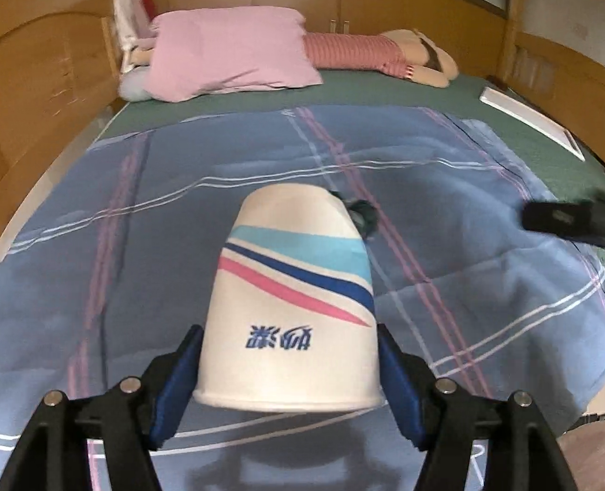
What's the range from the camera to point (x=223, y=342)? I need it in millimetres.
84 mm.
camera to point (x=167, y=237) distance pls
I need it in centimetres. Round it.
31 cm.
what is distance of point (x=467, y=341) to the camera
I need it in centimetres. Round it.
23 cm.
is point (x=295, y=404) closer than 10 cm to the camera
Yes.
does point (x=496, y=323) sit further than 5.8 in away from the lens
Yes.
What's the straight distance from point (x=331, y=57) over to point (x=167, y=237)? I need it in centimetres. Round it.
87 cm.
